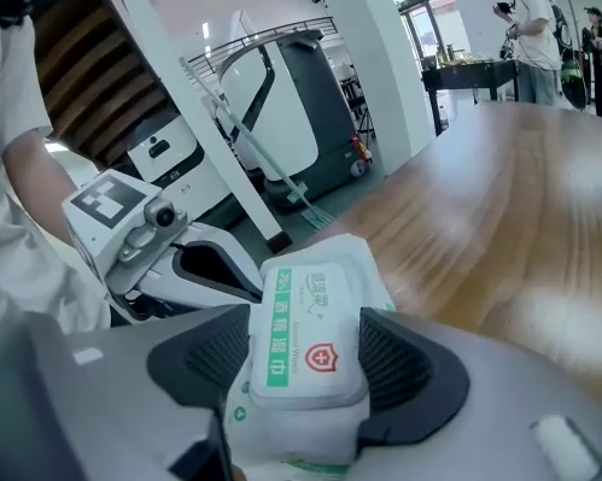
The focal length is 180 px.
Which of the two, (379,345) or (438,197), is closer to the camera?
(379,345)

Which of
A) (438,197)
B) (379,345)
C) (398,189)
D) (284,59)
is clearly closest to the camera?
(379,345)

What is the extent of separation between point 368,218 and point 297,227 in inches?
34.61

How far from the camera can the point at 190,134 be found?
3.357 ft

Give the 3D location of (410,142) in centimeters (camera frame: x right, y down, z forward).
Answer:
(55.5, -47.9, 74.5)

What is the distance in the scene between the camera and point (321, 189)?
1174 millimetres

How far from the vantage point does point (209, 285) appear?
0.437 feet

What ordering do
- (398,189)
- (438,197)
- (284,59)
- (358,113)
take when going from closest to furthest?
(438,197) → (398,189) → (284,59) → (358,113)

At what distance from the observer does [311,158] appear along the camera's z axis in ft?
3.420

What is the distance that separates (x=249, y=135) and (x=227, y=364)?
79.7cm

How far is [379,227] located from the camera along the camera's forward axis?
21.5cm

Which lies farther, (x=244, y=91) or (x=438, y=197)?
(x=244, y=91)

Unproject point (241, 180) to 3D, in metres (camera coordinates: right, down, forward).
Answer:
(-0.268, -0.268, 0.765)

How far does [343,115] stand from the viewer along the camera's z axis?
3.133 feet

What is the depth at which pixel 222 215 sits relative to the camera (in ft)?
4.414

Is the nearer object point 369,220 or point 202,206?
point 369,220

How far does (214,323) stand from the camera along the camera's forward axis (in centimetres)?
7.3

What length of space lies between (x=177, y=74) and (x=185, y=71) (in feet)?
0.100

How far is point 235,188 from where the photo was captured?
771 mm

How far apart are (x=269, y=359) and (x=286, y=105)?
1118mm

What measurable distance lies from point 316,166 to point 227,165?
57.9 centimetres

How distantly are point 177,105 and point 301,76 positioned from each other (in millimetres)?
688

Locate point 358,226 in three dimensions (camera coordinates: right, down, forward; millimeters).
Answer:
(77, -18, 234)
